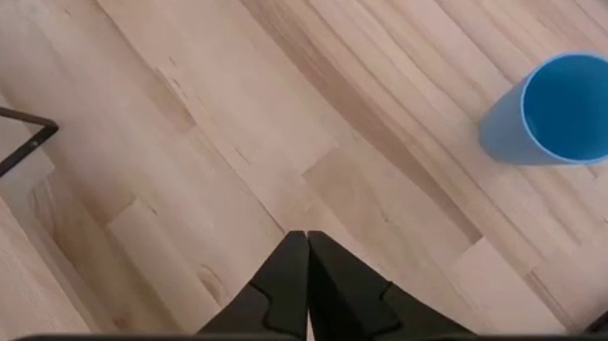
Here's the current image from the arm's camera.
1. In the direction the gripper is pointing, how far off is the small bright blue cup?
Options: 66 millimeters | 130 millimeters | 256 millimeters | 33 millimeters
256 millimeters
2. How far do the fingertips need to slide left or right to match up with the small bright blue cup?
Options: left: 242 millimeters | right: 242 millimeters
right: 242 millimeters
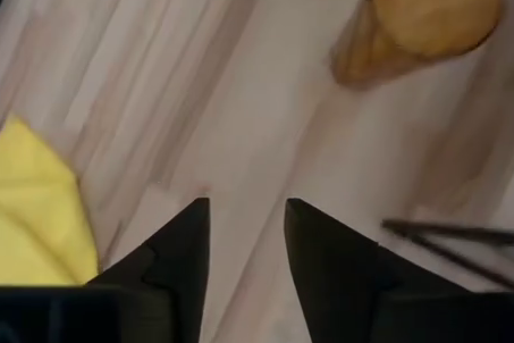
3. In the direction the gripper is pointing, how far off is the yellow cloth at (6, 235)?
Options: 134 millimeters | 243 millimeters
243 millimeters
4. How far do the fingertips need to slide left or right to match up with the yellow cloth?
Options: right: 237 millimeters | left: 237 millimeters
left: 237 millimeters
